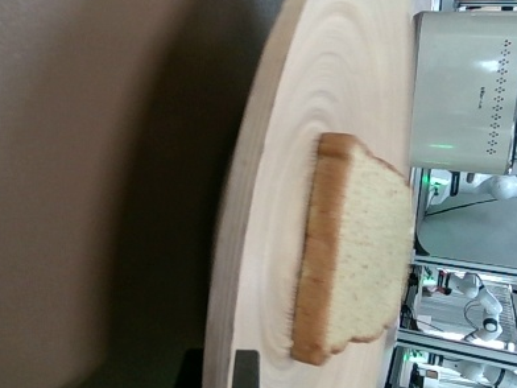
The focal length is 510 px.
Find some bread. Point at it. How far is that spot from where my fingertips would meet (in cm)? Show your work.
Where the fingertips would meet: at (221, 380), depth ~ 16.4 cm
Bread: at (359, 232), depth ~ 22.9 cm
Forward = object depth - fingertip depth = 22.9 - 16.4 = 6.5 cm
Right of the fingertips ~ 5.8 cm
Down from the fingertips ~ -4.2 cm
Distance = sqrt(forward**2 + right**2 + down**2) = sqrt(6.5**2 + 5.8**2 + (-4.2)**2) = 9.7 cm
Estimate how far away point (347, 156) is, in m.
0.21
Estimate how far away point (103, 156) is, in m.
0.14
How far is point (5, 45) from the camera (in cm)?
10.4
